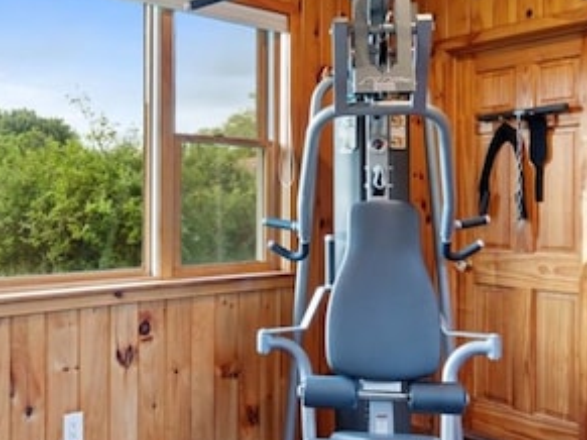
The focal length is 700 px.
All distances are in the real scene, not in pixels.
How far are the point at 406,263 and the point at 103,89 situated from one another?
1394 mm

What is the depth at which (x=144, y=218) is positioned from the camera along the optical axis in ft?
9.54

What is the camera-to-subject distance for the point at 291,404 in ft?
9.87

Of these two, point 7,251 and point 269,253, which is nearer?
point 7,251

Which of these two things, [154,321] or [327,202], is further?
[327,202]

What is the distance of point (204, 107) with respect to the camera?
3.11 meters

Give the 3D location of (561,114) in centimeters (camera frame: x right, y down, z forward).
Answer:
(124, -49, 331)

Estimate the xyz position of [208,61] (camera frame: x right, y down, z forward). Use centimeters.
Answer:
(-38, -70, 314)

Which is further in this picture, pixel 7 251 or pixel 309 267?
pixel 309 267

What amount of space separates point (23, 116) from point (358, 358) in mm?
1472

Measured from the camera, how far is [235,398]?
122 inches

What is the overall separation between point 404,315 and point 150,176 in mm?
1270

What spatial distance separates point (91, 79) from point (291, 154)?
3.29ft

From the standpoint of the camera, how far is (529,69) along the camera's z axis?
3.44 metres

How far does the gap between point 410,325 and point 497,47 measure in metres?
1.92

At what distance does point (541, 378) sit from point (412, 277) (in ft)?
4.97

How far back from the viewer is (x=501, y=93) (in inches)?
140

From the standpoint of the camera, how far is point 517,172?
11.4 feet

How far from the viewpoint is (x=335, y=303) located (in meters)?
2.26

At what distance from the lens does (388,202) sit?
233 cm

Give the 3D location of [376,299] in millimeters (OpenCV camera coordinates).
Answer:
(261, 254, 2219)
